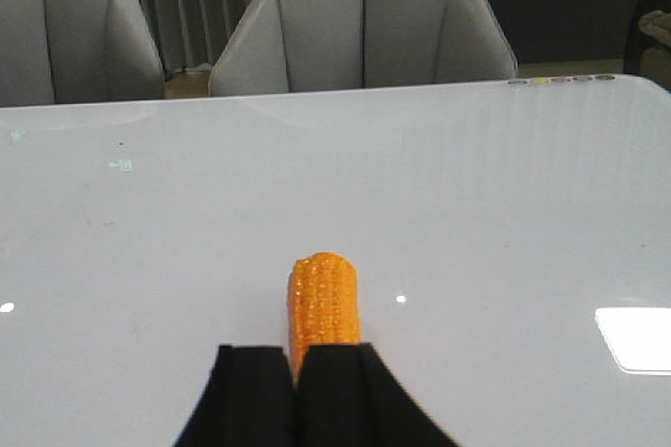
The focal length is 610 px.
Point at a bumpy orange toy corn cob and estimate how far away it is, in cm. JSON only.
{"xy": [321, 292], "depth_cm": 37.0}
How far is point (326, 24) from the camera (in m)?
1.01
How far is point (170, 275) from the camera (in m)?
0.48
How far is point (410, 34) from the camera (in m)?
0.99
